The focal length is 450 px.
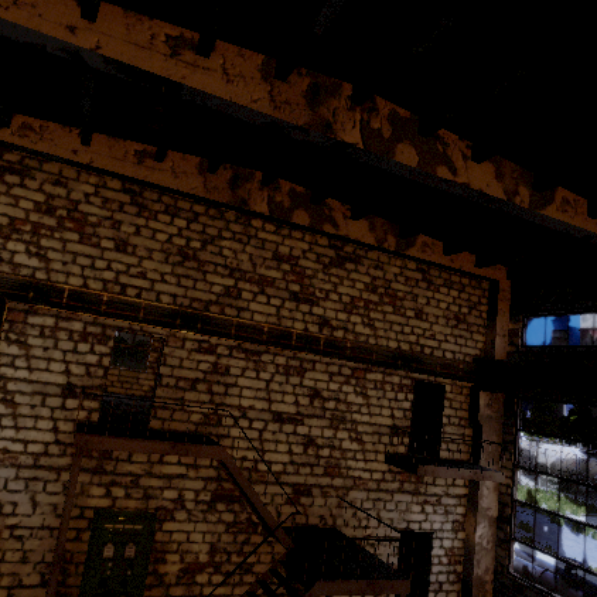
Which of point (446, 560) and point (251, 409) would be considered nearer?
point (251, 409)

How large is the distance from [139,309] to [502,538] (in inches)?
494

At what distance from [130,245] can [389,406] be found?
8580 millimetres

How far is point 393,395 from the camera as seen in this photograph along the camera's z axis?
13.7 metres

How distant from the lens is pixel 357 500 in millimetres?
12784

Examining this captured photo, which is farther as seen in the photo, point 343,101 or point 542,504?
point 542,504

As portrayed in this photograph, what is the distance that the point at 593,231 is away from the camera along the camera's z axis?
10.8 m

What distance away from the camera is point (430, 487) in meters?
13.9

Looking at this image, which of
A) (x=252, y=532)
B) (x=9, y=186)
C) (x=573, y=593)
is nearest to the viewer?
(x=9, y=186)

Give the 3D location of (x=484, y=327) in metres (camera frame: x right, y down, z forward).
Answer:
(6.03, 0.95, 15.57)

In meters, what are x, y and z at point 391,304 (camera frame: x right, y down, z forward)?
(2.74, 0.19, 14.00)

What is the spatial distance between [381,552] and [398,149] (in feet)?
35.4

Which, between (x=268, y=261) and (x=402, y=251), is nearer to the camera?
(x=268, y=261)

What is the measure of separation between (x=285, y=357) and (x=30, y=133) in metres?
8.15

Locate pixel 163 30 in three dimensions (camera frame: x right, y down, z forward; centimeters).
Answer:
(-208, -411, 679)

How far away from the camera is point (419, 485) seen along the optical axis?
13766 mm

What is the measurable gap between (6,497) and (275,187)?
31.7ft

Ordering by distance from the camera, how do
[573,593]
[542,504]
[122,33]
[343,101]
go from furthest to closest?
[542,504]
[573,593]
[343,101]
[122,33]

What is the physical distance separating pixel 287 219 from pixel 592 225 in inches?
273

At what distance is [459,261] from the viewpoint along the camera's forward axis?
1484cm

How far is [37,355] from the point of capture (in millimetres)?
9552

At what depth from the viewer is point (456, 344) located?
15.0m

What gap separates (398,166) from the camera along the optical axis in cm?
872
